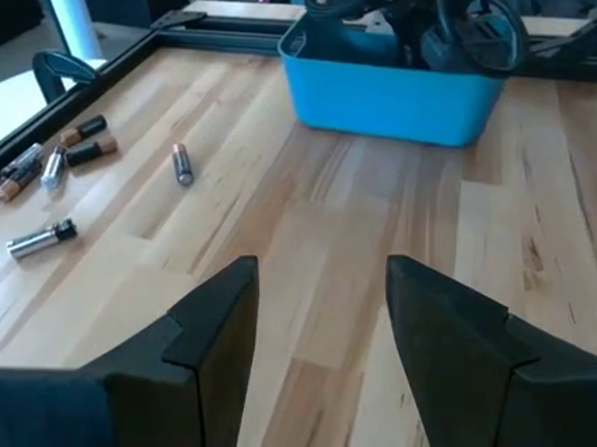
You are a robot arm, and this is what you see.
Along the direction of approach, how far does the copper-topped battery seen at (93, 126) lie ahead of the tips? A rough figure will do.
Approx. 37cm
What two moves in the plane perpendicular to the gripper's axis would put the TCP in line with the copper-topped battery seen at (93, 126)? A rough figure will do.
Left: 21cm, then down: 3cm
